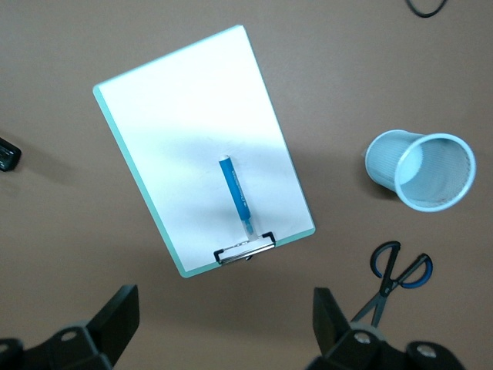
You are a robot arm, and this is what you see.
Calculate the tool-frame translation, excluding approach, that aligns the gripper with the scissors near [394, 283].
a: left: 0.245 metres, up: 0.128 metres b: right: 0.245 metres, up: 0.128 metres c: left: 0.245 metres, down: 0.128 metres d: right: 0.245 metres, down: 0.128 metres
d
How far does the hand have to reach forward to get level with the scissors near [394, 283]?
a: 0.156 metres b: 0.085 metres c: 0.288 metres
c
